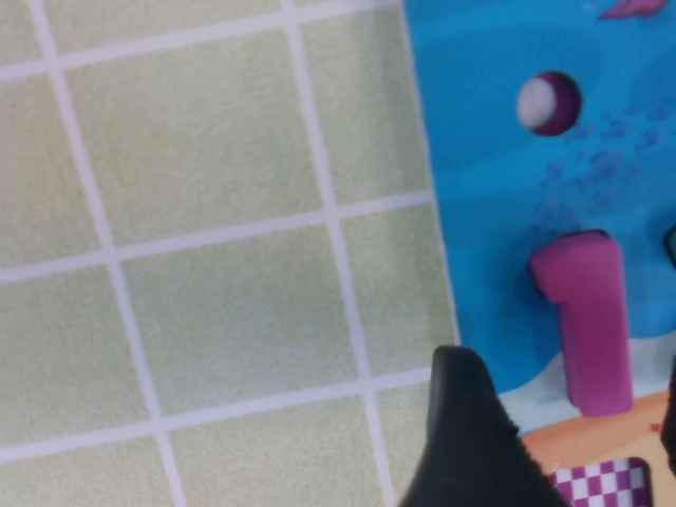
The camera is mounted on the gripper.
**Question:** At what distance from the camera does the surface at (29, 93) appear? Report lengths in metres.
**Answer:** 0.133

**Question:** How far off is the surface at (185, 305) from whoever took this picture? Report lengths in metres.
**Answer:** 0.142

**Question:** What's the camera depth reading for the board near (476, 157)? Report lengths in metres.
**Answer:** 0.131

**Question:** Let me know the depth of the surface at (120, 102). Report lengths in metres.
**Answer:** 0.133

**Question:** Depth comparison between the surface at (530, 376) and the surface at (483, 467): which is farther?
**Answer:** surface at (530, 376)

